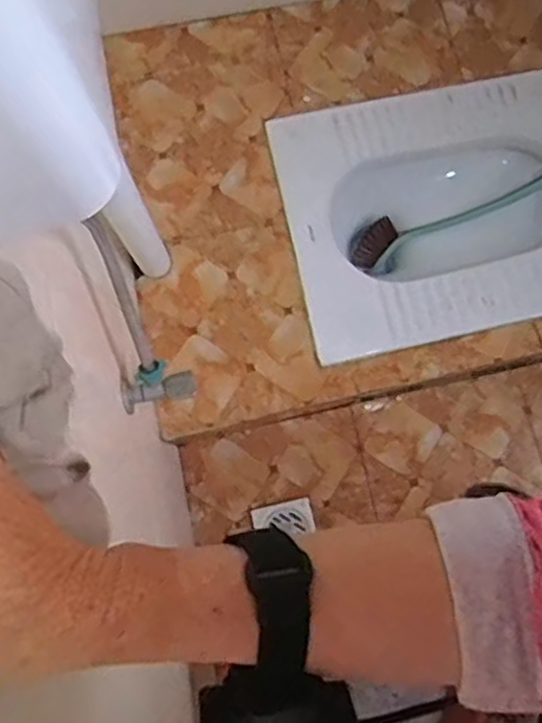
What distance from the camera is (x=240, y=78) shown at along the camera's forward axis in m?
1.188

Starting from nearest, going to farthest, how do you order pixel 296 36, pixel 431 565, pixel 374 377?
pixel 431 565 → pixel 374 377 → pixel 296 36

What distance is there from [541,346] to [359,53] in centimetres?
59.7

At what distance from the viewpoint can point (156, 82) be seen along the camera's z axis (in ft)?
3.911

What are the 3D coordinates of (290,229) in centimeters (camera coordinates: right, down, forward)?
(3.3, -21.8, 113.1)

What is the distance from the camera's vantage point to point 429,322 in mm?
1086

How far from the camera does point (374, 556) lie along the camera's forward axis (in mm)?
303

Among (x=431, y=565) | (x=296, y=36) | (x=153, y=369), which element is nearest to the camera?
(x=431, y=565)

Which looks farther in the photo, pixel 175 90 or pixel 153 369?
pixel 175 90

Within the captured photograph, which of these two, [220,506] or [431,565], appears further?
[220,506]

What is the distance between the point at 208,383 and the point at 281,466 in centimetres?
22.2

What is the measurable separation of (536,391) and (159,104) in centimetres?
82.5

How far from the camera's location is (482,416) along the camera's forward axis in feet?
3.949

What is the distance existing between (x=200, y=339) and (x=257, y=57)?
515mm

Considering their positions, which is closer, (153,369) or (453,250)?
(153,369)

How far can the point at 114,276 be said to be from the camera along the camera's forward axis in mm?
770

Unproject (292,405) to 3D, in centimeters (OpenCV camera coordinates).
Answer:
(3.4, 6.5, 107.0)

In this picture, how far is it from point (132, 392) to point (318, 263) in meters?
0.375

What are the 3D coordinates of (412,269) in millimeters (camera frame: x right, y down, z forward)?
(264, -171, 1264)

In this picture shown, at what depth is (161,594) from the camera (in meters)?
0.286

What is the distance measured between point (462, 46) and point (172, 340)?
713 mm

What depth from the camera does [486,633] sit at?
300 millimetres

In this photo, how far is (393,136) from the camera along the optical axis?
1167 mm
